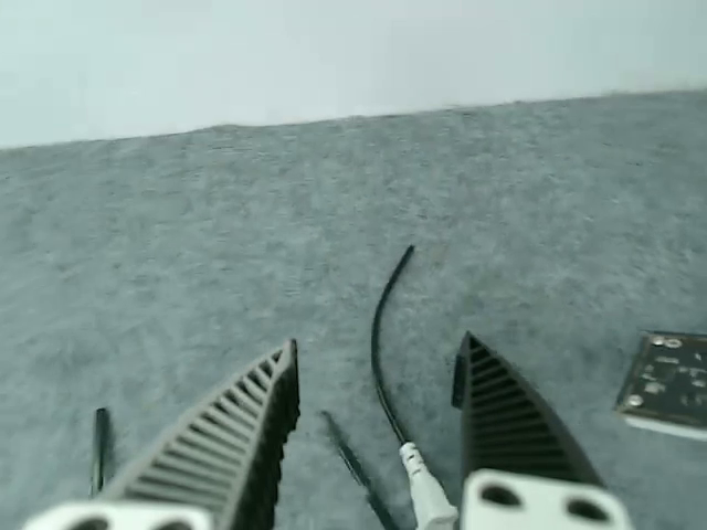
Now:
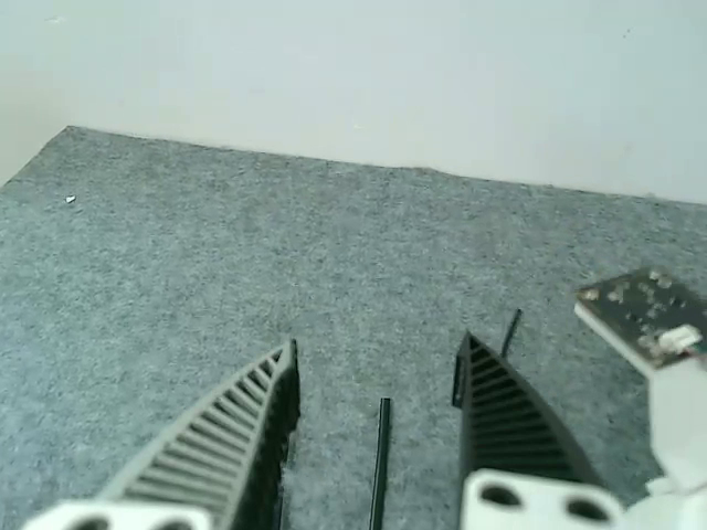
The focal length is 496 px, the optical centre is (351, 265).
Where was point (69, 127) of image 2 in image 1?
out of view
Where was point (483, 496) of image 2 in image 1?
on the gripper
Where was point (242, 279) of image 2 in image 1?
[21, 314]
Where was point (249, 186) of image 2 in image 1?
[17, 192]
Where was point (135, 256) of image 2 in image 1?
out of view
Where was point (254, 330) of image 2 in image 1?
[45, 375]
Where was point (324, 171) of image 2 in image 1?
[108, 154]
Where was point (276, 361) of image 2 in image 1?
on the gripper
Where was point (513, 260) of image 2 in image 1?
[331, 211]
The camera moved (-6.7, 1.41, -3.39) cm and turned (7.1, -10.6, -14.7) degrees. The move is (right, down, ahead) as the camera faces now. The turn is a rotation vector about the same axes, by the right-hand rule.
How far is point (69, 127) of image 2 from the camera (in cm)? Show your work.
In image 1: out of view, so can't triangulate
Estimated depth: about 52.8 cm
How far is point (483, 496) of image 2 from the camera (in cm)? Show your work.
In image 1: it moves with the camera, so can't triangulate
Estimated depth: about 7.5 cm
